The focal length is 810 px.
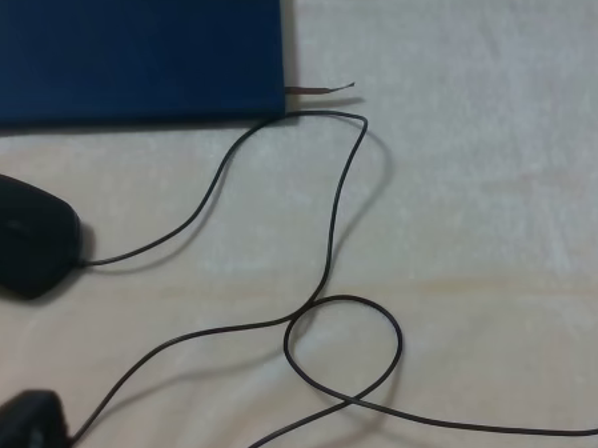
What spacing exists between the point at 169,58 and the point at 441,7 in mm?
199

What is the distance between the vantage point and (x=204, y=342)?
413mm

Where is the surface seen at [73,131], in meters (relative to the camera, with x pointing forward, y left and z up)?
(0.511, 0.137, 0.057)

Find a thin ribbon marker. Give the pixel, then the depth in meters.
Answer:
(321, 91), 0.521 meters

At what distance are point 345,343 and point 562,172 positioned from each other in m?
0.179

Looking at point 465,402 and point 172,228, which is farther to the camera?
point 172,228

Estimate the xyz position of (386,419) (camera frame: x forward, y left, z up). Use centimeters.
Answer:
(38.3, -4.2, -9.3)

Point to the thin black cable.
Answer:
(321, 316)

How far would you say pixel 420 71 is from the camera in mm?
543

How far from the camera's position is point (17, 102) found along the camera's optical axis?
1.675 feet

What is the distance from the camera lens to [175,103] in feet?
1.663

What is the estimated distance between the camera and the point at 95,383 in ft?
1.314

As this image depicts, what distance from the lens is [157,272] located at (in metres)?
0.442

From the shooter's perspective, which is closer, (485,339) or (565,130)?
(485,339)

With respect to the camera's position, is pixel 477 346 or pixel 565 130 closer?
pixel 477 346

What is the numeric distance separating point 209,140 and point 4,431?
0.414 meters

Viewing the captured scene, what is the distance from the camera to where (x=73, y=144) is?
504 millimetres

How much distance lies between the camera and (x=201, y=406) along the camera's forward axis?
391 millimetres

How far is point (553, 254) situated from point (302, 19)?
9.92 inches
